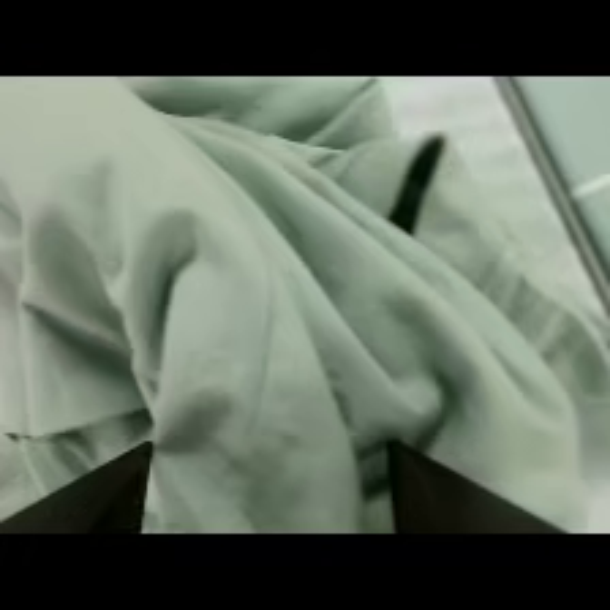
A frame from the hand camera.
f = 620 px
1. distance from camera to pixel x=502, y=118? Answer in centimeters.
23 centimeters.
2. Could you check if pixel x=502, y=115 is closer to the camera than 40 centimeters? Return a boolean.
True
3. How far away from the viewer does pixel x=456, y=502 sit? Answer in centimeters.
15 centimeters.
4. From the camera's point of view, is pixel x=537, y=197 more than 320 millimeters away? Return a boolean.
False
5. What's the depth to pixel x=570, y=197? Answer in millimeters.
221 millimeters.
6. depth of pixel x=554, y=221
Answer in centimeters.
22 centimeters.
